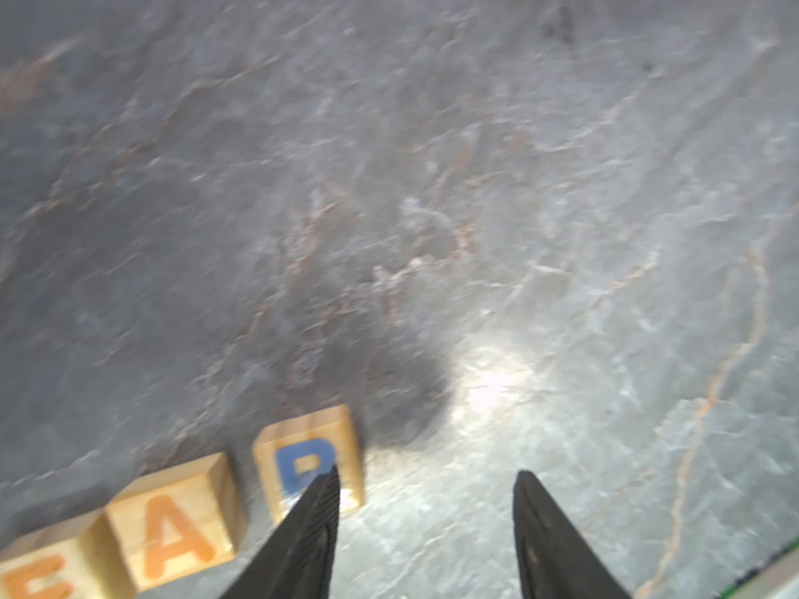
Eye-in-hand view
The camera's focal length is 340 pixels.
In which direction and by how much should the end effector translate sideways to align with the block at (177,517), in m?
left by 0.072

